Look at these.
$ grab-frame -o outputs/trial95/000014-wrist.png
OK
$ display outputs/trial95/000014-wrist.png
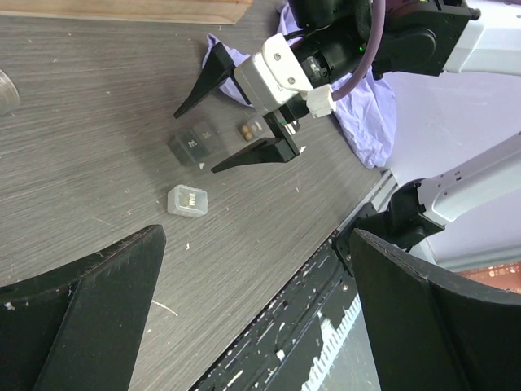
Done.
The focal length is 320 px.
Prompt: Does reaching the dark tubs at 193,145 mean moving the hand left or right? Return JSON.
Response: {"value": "left"}

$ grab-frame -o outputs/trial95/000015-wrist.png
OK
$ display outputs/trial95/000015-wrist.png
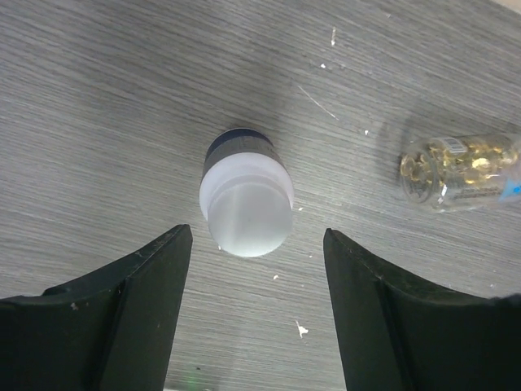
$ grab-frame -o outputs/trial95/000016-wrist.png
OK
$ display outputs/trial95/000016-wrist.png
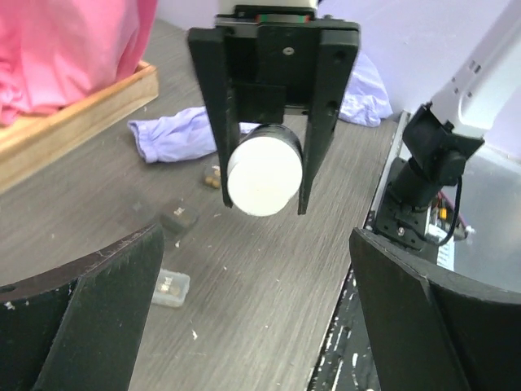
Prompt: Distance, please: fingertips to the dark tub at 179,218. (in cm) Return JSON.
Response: {"value_cm": 23.2}

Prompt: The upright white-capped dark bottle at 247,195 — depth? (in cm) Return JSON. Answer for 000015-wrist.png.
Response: {"value_cm": 14.0}

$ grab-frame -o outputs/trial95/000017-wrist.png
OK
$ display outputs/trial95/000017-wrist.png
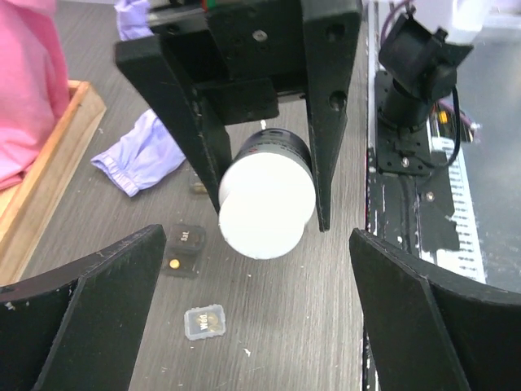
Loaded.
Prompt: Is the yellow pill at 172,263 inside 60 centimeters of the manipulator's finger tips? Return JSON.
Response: {"value": true}

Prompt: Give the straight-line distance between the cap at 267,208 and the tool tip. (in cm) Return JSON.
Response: {"value_cm": 1.6}

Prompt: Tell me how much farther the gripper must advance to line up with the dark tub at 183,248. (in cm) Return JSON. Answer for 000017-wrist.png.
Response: {"value_cm": 10.1}

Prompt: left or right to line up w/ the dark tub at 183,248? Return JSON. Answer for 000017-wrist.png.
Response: {"value": "left"}

